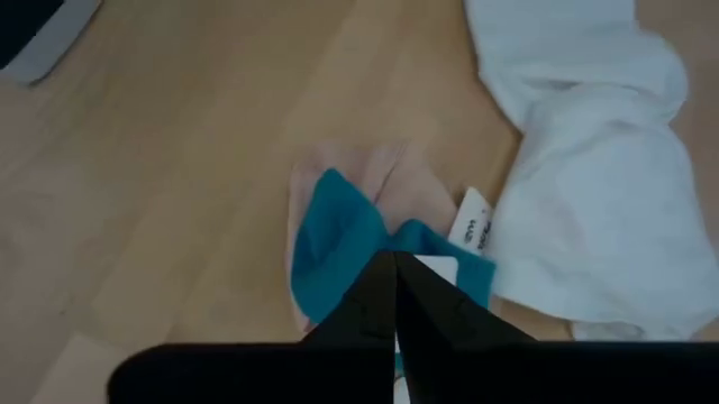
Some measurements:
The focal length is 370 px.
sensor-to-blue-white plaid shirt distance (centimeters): no blue-white plaid shirt visible
the spot at (497, 249) depth value (centimeters): 20.6
dist the small teal garment @ (338, 237) to the spot at (382, 136) (centimeters): 7.1
